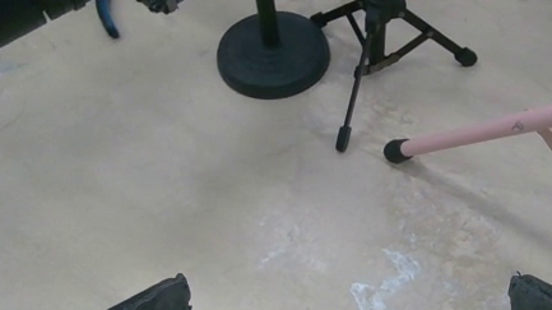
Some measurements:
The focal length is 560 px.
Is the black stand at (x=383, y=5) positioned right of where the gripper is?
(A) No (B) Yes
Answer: (B)
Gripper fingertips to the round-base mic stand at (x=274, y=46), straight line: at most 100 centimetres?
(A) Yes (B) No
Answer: (A)
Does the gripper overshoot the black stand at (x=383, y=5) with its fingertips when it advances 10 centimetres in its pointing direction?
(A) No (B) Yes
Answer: (A)
